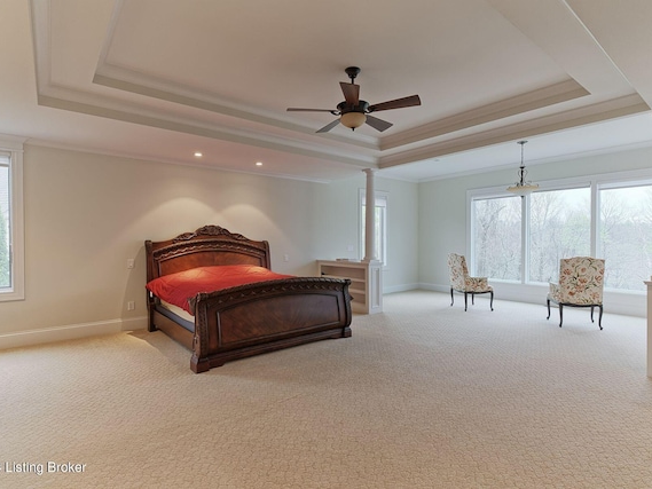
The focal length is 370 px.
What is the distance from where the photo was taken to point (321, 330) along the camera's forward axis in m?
4.52

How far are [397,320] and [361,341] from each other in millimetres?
1324

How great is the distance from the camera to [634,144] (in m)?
5.66

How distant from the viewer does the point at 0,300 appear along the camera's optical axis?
4233 millimetres

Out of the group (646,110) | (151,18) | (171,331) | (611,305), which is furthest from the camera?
(611,305)

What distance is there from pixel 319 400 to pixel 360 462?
83 centimetres

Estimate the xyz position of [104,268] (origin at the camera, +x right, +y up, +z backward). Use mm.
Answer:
(-2979, -324, -4943)

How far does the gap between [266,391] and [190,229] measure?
3.37 metres

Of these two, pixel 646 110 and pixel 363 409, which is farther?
pixel 646 110

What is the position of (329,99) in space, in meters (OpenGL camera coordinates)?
(0.04, 1.59, -3.99)

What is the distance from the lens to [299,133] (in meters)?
4.75

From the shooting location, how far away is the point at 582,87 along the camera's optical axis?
3.44 metres

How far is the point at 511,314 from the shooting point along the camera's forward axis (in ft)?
19.7

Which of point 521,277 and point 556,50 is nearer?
point 556,50

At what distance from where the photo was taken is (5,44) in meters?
2.27

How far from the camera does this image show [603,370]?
3503mm

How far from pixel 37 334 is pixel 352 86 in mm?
4635

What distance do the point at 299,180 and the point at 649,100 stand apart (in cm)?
494

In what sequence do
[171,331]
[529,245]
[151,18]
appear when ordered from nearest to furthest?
[151,18], [171,331], [529,245]

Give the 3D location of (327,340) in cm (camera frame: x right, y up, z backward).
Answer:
(2, -119, -455)

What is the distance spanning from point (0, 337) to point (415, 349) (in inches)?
188

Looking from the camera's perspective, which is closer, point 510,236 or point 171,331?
point 171,331

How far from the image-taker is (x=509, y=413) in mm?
2634
